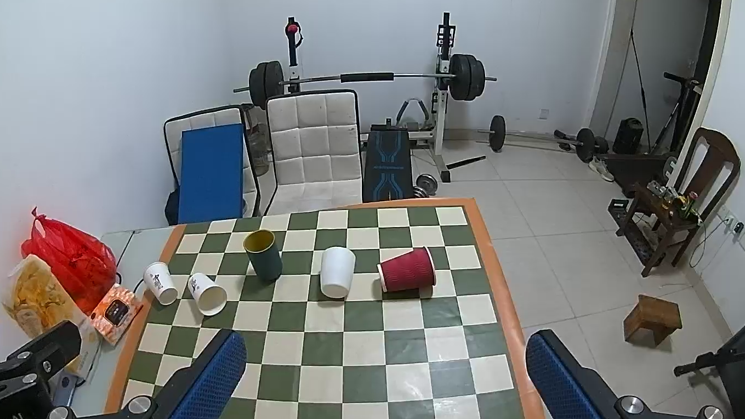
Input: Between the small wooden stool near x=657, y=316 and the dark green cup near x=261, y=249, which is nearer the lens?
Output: The dark green cup
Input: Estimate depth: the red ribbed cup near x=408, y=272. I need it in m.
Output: ~0.686 m
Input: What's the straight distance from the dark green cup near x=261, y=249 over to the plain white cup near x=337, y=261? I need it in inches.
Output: ~7.3 in
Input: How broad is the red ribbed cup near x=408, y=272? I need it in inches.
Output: ~2.9 in
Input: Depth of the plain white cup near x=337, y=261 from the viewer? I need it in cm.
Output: ~70.4 cm
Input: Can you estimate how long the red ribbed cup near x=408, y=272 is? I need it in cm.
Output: ~11.1 cm
